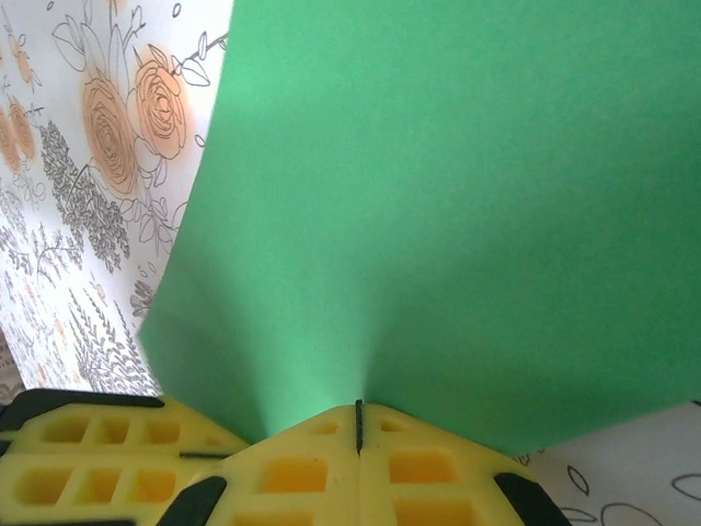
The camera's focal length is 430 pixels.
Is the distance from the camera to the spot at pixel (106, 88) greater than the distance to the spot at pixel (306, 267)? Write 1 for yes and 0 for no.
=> 1
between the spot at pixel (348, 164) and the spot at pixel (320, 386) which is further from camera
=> The spot at pixel (320, 386).
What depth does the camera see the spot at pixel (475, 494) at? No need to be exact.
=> Around 2 inches.
